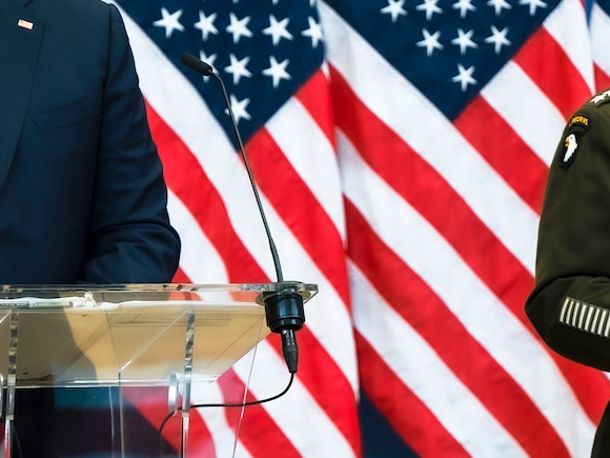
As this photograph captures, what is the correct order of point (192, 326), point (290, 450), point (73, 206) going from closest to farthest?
1. point (192, 326)
2. point (73, 206)
3. point (290, 450)

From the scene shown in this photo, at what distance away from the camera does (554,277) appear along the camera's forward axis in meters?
4.77

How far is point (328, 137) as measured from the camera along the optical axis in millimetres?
7447

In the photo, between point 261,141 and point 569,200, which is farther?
point 261,141

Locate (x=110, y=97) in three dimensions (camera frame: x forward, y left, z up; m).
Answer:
(4.45, 0.27, 0.19)

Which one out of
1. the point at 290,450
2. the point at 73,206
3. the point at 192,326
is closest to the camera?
the point at 192,326

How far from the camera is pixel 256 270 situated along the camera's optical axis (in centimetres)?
733

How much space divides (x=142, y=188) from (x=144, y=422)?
1.14 m

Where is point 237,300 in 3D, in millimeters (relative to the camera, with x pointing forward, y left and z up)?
(3278, 70, -74)

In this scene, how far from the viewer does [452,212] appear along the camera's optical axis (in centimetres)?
750

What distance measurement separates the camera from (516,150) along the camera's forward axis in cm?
757

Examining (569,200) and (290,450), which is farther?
(290,450)

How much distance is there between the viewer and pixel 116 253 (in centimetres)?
420

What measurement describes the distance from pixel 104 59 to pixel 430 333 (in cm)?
305

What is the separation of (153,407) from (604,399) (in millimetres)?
4370

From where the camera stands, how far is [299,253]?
24.1ft

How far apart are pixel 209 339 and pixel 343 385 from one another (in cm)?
395

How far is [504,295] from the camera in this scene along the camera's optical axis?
7465 millimetres

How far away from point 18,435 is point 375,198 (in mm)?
4362

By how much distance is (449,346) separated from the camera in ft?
24.4

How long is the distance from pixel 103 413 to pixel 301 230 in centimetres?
417

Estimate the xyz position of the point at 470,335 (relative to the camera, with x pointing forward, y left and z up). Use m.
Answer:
(7.44, -0.39, -0.25)
